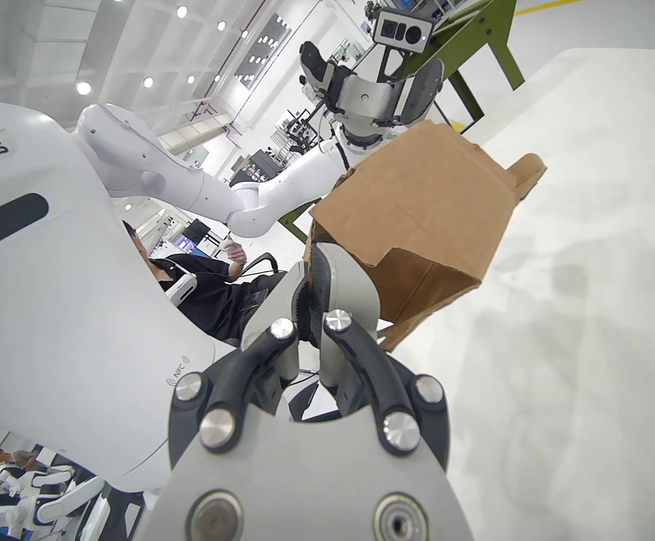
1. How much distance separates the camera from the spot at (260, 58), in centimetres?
Looks like 598.3 centimetres.
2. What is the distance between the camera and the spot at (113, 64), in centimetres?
Its depth is about 370.3 centimetres.
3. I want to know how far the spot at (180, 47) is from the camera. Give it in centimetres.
Approximately 464.9 centimetres.
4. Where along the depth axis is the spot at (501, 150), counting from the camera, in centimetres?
Looks like 42.0 centimetres.
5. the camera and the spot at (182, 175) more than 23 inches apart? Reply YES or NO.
NO
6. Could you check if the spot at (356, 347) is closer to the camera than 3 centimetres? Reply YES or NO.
NO
